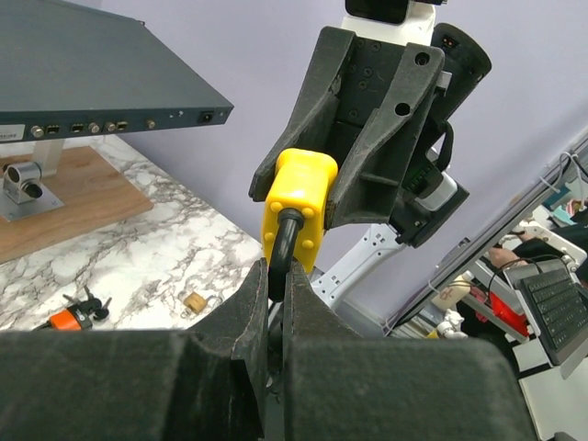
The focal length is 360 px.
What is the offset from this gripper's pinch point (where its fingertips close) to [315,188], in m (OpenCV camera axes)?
(0.014, -0.034, 0.001)

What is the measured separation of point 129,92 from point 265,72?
1.256 feet

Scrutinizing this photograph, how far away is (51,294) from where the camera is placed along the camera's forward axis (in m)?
0.561

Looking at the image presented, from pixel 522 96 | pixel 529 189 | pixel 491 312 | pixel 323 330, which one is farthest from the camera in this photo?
pixel 491 312

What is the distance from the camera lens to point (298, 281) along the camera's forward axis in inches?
4.67

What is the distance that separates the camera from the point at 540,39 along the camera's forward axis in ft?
2.108

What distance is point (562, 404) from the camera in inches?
91.96

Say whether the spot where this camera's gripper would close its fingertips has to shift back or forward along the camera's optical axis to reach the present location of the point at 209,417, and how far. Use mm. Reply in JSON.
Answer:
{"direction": "back", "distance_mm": 103}

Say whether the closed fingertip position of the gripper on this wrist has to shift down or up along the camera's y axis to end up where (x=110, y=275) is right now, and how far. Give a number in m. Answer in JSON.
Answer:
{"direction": "down", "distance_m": 0.071}

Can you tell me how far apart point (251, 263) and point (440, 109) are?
65.5 centimetres

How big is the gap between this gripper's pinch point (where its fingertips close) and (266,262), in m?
0.011

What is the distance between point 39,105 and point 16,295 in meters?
0.311

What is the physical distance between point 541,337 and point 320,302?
2.160 feet

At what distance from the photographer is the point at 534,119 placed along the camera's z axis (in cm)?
69.4

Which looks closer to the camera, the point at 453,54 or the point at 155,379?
the point at 155,379

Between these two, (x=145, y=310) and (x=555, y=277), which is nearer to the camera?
(x=145, y=310)

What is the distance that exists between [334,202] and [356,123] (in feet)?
0.289

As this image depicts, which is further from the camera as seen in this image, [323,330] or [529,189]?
[529,189]

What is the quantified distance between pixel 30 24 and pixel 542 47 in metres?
0.829

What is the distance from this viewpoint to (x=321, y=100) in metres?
0.196

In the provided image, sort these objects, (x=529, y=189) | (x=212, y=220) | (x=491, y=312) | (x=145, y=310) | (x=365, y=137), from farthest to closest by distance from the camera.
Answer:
1. (x=491, y=312)
2. (x=212, y=220)
3. (x=529, y=189)
4. (x=145, y=310)
5. (x=365, y=137)

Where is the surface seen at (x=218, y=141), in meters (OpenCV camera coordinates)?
(-0.199, -0.211, 0.916)

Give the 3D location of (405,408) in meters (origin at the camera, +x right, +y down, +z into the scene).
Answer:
(0.009, 0.015, 0.029)

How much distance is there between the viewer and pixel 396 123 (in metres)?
0.183

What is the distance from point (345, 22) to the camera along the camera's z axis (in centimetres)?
23.1

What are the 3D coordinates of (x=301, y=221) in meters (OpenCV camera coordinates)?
(0.002, -0.001, 0.149)

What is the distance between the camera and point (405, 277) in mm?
908
